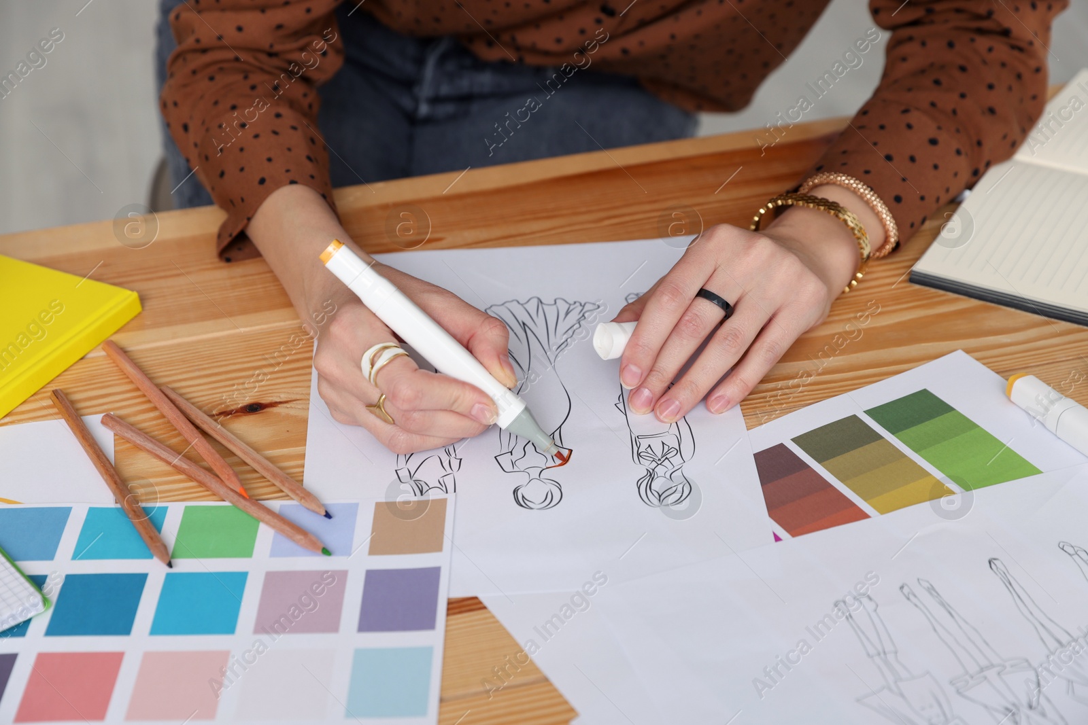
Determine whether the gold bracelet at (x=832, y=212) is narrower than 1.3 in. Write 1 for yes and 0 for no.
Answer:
0
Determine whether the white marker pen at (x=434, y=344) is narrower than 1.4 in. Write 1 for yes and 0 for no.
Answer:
1
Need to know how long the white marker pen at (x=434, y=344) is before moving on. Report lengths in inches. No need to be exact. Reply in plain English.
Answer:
Around 5 in, longest side.
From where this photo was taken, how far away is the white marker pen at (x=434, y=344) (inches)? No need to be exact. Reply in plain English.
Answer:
I'd say 18 in.
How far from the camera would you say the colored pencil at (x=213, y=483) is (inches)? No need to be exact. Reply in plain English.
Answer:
Its depth is about 18 in.
